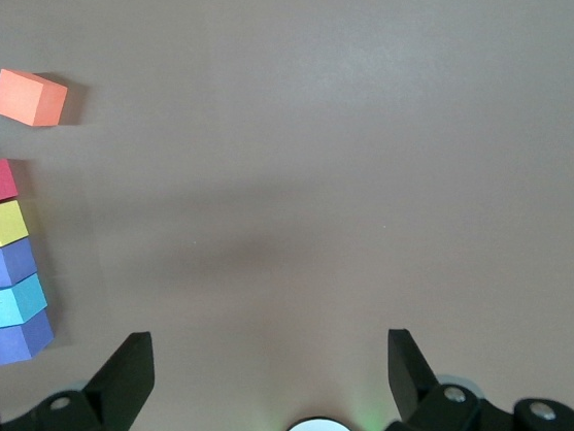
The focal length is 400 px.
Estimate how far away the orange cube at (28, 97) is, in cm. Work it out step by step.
Real span ≈ 6.8 cm
Opposite edges: (22, 122), (35, 75)
Span in the image = √((35 − 22)² + (122 − 75)²) = 49 px
Depth = focal length × real span ÷ span in the image = 400 × 6.8 ÷ 49 = 55.5 cm
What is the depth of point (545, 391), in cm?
68.8
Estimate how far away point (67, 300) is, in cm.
67.3
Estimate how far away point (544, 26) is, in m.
0.577
